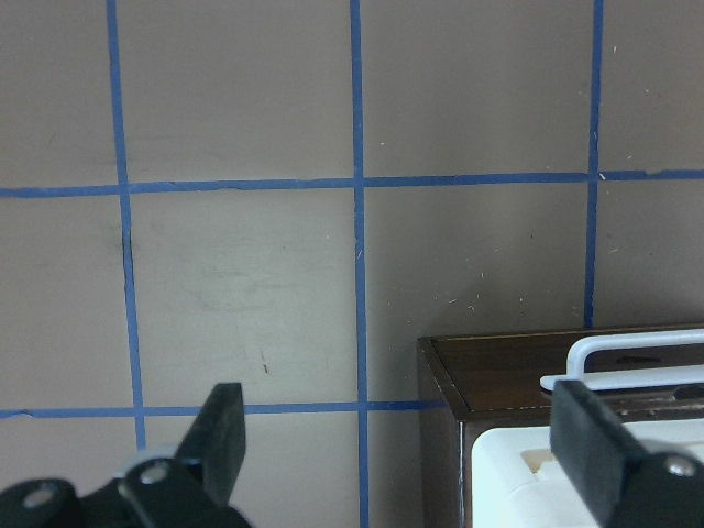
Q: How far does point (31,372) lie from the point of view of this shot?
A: Roughly 21.3 inches.
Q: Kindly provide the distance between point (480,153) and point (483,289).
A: Roughly 5.5 inches.
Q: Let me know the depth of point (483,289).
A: Roughly 21.1 inches.
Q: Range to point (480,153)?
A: Roughly 20.5 inches.
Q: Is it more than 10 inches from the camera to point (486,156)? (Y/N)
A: Y.
